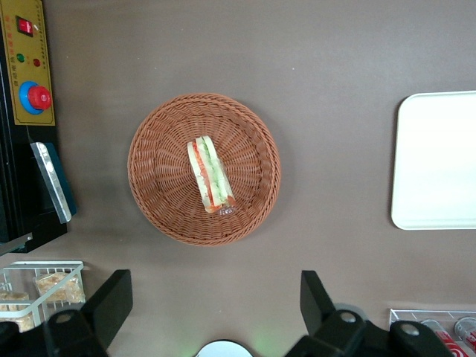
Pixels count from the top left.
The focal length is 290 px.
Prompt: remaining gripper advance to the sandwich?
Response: Approx. 377 millimetres.

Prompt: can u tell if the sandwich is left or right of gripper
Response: Left.

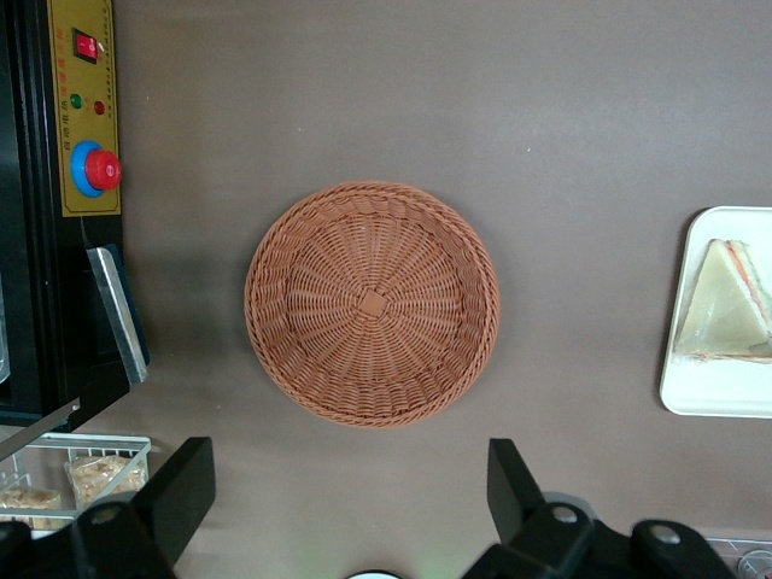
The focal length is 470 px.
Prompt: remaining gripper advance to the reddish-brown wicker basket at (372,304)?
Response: Approx. 413 millimetres.

